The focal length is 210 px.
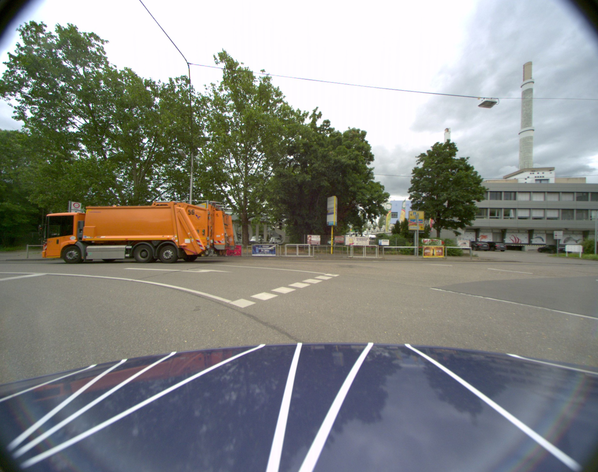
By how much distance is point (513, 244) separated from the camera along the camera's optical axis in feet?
131

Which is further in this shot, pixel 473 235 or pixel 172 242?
pixel 473 235

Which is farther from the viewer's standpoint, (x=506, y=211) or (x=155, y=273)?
(x=506, y=211)

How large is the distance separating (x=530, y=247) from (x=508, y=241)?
3.13 meters

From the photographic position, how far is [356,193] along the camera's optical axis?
19459 millimetres

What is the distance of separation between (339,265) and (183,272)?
26.1 ft

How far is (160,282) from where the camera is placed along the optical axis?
7.22 meters

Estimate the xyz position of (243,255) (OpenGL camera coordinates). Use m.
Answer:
(-4.38, -1.29, -16.29)

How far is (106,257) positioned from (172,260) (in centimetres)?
361

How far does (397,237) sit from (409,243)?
1185mm

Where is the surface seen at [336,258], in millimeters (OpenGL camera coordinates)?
(2827, -1596, -16267)

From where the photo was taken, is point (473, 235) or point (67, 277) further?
point (473, 235)

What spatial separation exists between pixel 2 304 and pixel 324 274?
8985 mm

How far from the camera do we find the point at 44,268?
10679mm

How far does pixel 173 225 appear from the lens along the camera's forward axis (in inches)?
444

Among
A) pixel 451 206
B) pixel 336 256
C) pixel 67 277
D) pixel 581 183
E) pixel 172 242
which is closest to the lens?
pixel 67 277

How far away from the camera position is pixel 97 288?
21.0 feet

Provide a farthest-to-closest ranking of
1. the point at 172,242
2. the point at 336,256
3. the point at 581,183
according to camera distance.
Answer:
the point at 581,183, the point at 336,256, the point at 172,242

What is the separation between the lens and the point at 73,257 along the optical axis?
11.3m

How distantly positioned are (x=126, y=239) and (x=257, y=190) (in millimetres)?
9082

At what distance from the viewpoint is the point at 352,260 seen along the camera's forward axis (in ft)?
50.2

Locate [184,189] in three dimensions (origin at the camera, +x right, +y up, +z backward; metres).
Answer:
(-13.14, 5.55, -23.78)

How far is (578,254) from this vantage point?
23.2m
